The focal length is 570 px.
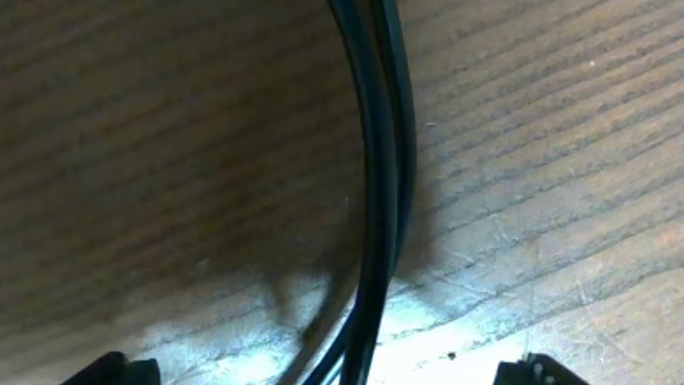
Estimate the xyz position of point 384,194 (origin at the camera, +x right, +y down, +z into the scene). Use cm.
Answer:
(0.8, 0.0, 11.1)

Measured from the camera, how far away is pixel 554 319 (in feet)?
0.409

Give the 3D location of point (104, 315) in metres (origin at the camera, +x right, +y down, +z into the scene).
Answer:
(-0.046, 0.024, 0.109)

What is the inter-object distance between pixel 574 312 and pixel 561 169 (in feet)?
0.105

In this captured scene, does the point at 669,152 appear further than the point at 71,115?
Yes

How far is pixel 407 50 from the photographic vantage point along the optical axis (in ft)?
0.353

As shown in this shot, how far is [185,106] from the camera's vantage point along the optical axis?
103mm

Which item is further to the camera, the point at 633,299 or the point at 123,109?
the point at 633,299

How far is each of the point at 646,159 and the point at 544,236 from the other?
27 millimetres

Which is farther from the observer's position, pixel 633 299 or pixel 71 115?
pixel 633 299

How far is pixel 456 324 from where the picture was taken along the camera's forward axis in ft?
0.398

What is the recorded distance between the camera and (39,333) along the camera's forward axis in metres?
0.107

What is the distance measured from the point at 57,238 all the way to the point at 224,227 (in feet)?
0.100

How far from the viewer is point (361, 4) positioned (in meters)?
0.105

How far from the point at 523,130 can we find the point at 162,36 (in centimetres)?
7.1

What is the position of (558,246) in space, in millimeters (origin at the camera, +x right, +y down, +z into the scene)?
(45, 11, 121)

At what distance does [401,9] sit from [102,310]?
0.263 feet

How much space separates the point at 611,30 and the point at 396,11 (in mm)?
44

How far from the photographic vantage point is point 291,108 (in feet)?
0.349

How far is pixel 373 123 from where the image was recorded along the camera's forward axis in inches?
4.28

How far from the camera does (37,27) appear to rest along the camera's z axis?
3.80 inches
